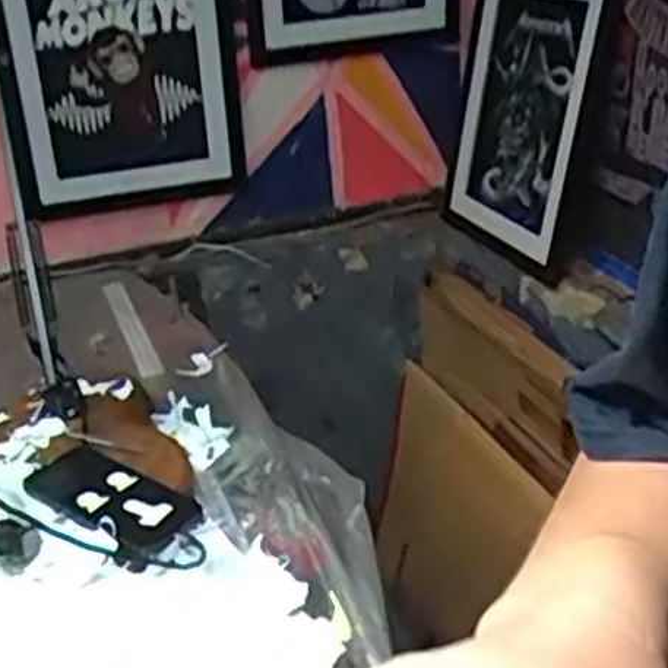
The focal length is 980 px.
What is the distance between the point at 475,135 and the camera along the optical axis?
6.253 feet

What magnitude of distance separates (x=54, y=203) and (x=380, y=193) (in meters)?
0.629

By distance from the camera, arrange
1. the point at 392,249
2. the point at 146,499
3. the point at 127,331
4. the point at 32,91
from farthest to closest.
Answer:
the point at 392,249 > the point at 32,91 > the point at 127,331 > the point at 146,499

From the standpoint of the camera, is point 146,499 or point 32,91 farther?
point 32,91

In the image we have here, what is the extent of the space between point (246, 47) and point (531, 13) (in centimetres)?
50.7

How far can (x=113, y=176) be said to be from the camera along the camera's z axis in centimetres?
179.4

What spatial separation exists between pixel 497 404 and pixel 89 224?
812 millimetres

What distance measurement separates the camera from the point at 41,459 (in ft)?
3.007

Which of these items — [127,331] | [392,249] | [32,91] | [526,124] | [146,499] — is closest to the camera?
[146,499]

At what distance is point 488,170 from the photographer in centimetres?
186.1

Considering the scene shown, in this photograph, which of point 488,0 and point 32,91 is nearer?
point 32,91

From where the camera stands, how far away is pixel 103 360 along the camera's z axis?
1233 mm

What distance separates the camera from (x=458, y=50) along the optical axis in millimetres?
1923

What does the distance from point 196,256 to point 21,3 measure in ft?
1.703

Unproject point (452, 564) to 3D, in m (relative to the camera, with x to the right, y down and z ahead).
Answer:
(0.220, 0.429, 1.807)

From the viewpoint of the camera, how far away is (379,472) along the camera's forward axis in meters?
1.935

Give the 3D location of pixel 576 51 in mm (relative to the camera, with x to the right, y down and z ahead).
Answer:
(391, -454, 1625)

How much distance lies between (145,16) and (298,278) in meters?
0.543

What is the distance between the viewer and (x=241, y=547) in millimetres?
856

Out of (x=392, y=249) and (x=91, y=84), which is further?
(x=392, y=249)

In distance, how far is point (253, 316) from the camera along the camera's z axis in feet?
6.017

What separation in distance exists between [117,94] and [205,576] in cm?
121.0

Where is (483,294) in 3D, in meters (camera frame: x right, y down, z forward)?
(0.276, -0.072, 1.835)
